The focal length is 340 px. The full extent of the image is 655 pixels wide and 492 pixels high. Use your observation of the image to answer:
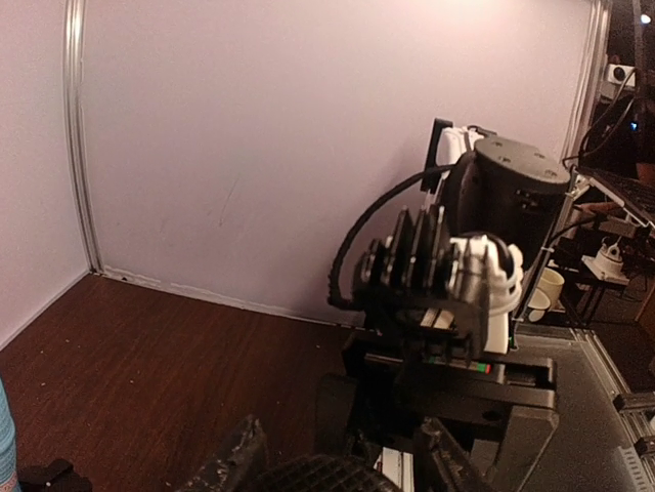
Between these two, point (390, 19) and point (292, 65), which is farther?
point (292, 65)

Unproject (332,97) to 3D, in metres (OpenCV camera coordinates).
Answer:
(-0.007, -0.272, 0.552)

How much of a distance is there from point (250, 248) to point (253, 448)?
2.122ft

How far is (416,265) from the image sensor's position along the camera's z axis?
0.277 ft

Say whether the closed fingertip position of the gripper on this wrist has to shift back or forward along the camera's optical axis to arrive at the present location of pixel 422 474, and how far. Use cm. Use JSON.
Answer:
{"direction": "back", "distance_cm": 1.8}

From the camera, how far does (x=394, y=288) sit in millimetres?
88

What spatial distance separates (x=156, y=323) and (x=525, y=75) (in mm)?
822

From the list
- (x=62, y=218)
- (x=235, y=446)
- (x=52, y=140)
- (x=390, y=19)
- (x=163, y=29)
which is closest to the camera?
(x=235, y=446)

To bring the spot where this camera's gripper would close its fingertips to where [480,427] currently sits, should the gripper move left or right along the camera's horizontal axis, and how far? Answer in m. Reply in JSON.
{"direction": "right", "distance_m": 0.062}

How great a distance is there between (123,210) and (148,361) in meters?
0.385

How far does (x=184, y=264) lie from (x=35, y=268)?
1.184ft

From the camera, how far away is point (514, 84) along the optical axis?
492 mm

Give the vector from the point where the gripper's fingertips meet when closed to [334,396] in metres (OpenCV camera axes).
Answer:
(-0.002, 0.008, 0.049)

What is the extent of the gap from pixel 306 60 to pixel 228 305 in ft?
1.620

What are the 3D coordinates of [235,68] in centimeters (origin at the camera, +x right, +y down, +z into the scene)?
(-18.1, -33.9, 54.2)

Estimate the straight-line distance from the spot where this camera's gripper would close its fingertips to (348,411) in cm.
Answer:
4.5

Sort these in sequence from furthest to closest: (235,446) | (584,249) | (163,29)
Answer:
(584,249)
(163,29)
(235,446)

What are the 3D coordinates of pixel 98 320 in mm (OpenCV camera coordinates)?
(-480, 129, 576)

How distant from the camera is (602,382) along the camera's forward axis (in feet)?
1.789

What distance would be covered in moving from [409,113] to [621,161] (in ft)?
1.317

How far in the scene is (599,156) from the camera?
464 mm

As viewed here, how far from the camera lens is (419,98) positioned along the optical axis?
0.533 metres

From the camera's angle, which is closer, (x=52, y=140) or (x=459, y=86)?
(x=459, y=86)

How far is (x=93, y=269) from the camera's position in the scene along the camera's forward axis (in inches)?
29.70

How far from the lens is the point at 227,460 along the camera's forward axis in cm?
7.1

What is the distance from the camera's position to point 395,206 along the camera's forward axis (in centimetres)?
62.2

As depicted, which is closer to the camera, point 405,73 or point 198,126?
point 405,73
